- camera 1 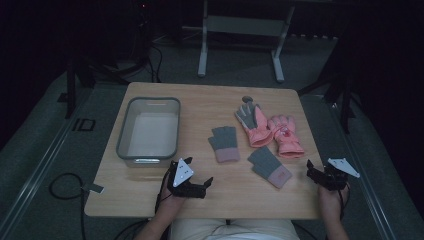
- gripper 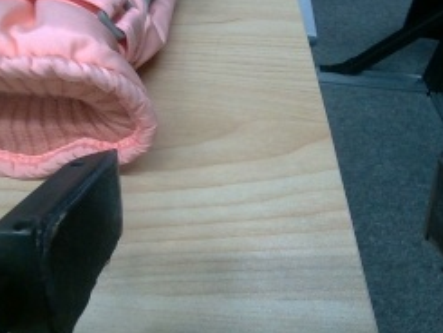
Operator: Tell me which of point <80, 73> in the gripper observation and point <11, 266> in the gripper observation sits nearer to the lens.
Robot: point <11, 266> in the gripper observation
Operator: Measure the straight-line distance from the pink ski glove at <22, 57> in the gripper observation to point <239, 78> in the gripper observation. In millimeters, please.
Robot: 115 mm
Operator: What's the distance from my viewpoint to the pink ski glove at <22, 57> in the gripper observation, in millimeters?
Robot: 112 mm
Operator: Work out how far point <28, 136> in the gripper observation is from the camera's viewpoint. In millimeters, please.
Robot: 146 mm
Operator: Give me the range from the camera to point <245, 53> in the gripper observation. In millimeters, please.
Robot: 221 mm
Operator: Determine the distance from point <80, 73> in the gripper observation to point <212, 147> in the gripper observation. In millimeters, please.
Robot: 69 mm
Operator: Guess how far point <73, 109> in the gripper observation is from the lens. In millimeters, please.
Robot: 140 mm
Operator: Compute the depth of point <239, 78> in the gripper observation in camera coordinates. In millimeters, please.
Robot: 205 mm
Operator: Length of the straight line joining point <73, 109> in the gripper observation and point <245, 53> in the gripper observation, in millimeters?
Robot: 113 mm
